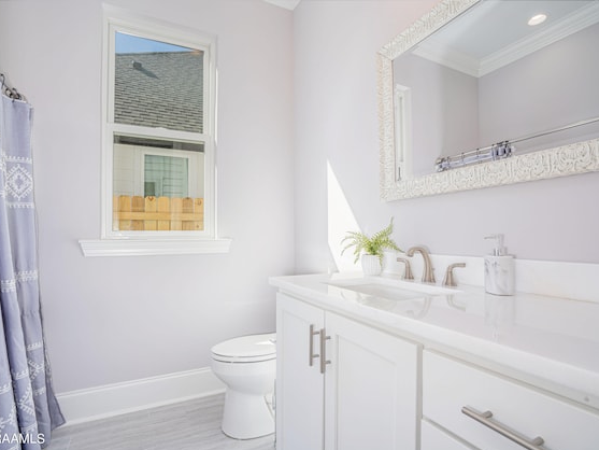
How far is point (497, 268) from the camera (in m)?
1.064
